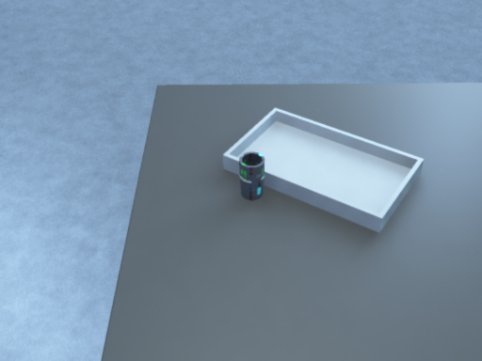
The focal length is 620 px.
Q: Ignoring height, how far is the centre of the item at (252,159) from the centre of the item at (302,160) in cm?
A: roughly 11.1 centimetres
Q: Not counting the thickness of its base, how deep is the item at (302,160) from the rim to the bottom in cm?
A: roughly 1.9 centimetres
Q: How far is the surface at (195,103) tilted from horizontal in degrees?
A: roughly 0 degrees
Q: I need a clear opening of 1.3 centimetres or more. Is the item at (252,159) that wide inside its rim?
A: yes
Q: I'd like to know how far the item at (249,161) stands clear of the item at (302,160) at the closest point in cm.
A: roughly 0.7 centimetres
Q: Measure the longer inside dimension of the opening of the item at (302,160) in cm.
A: roughly 23.0 centimetres
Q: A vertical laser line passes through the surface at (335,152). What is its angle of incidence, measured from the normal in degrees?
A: roughly 0 degrees
